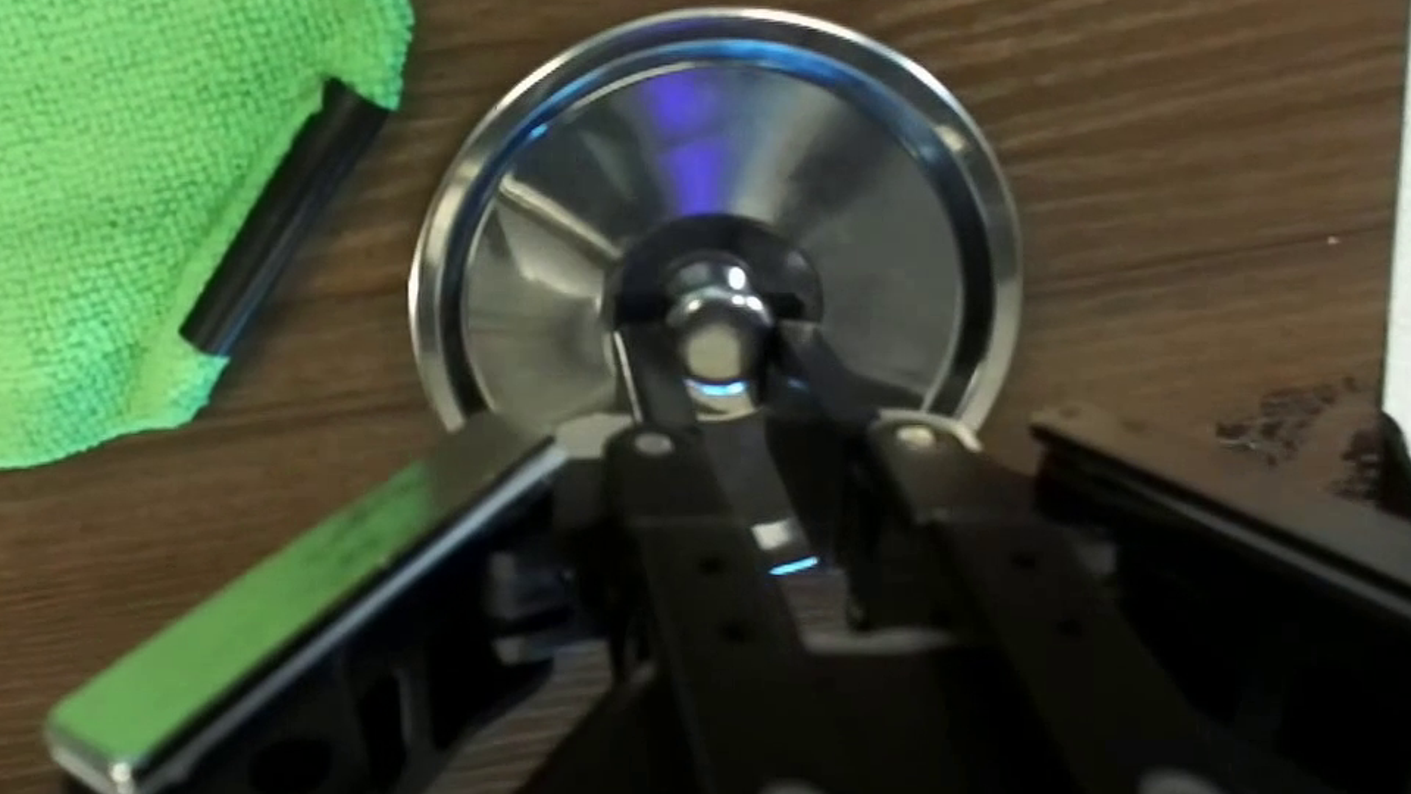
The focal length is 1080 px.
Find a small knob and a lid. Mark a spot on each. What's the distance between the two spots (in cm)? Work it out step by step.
Small knob: pixel (720, 330), depth ≈ 16.9 cm
Lid: pixel (862, 178), depth ≈ 17.2 cm
Difference in the image plane ≈ 3.3 cm
Depth difference = 17.2 - 16.9 = 0.3 cm
Straight-line distance = √(difference in the image plane² + depth difference²) = √(3.3² + 0.3²) = 3.3 cm
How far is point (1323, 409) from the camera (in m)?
0.187
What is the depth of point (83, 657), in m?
0.210
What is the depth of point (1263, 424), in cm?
18.9
